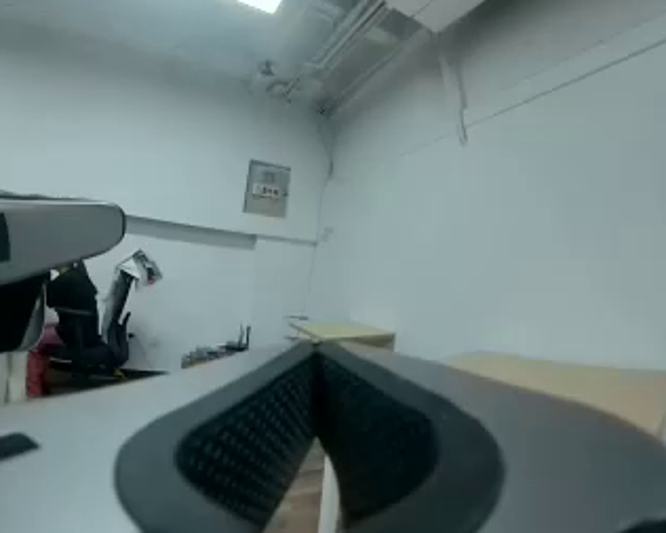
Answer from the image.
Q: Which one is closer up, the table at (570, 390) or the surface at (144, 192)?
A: Checking the table at (570, 390) against the surface at (144, 192), the one with less depth is the table at (570, 390).
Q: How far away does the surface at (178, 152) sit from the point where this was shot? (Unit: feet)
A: The distance between the lens and the surface at (178, 152) is 8.1 feet.
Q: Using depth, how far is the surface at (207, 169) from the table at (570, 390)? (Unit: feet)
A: Measured in 3D, the distance from the surface at (207, 169) to the table at (570, 390) is 9.3 feet.
